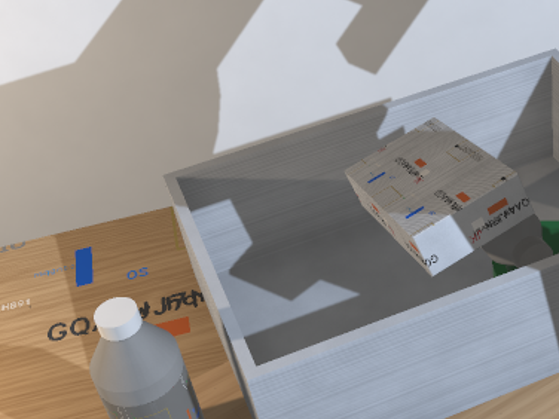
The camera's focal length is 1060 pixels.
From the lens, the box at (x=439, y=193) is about 80.2 centimetres away.
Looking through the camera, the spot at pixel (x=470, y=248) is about 78.2 centimetres away.
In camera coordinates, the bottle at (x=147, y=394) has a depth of 75.8 centimetres.
